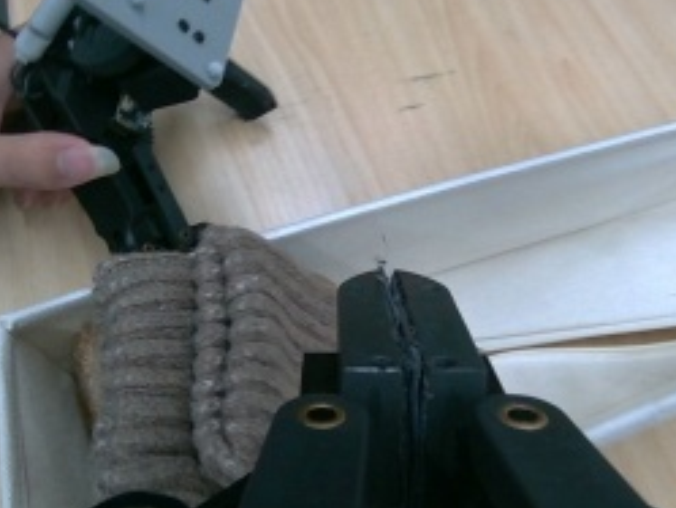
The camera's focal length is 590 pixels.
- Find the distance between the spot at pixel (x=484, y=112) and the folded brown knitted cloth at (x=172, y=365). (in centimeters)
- 27.6 cm
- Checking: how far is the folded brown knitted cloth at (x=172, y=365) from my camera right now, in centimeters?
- 17.1 cm
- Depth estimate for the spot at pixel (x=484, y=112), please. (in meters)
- 0.375 m
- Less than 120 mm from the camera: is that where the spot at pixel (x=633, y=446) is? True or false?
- false
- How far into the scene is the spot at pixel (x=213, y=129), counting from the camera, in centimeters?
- 35.6 cm
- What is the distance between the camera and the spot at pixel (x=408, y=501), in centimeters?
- 7.9 cm
